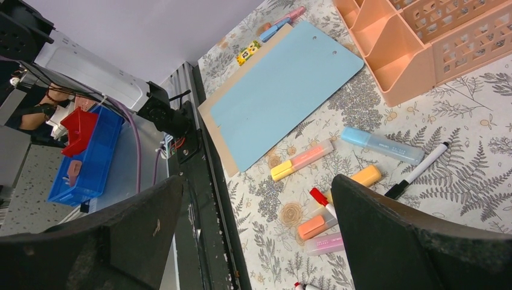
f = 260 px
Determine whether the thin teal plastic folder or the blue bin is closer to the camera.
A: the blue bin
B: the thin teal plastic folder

B

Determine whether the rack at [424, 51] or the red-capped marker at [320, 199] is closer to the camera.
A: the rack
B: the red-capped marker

A

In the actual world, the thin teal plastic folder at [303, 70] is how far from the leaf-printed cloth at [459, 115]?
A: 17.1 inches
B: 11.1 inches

B

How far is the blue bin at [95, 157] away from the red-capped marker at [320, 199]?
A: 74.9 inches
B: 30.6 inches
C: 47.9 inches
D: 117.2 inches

B

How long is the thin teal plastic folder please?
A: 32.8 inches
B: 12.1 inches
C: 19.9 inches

B

